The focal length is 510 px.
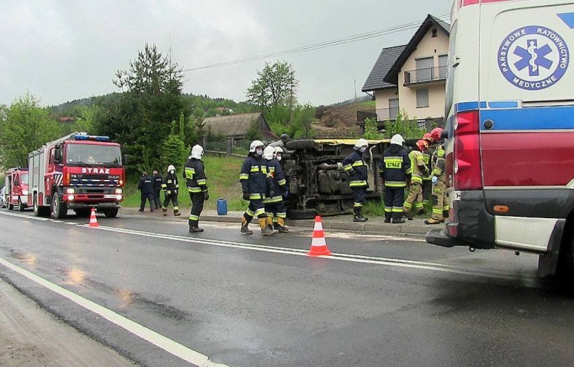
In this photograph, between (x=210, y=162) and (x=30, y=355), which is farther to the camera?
(x=210, y=162)

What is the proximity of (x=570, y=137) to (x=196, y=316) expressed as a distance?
3.71 meters

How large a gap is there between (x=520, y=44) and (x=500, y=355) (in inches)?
107

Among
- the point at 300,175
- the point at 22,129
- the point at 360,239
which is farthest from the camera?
the point at 22,129

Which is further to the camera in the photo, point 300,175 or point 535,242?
point 300,175

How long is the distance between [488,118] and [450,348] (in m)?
2.12

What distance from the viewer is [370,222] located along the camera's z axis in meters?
11.6

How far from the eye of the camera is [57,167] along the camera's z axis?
18672 millimetres

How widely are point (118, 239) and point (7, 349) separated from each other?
717 cm

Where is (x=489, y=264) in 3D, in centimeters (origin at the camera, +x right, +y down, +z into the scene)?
(258, 104, 654)

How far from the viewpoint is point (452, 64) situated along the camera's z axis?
5082 millimetres

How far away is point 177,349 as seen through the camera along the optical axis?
13.0 ft

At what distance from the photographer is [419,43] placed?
136 feet

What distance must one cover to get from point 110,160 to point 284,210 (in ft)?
33.0

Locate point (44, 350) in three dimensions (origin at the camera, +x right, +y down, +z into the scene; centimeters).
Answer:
(-200, 138, 425)

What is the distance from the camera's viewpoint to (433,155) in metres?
12.5

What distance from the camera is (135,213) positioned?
73.4 feet

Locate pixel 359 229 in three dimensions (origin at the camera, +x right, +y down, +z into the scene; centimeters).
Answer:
(162, 104, 1147)

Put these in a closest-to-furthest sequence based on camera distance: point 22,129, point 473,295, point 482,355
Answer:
point 482,355 < point 473,295 < point 22,129

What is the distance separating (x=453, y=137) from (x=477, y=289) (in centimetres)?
161

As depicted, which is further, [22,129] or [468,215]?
[22,129]

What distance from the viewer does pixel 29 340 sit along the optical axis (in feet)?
14.9

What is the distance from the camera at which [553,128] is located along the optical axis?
175 inches
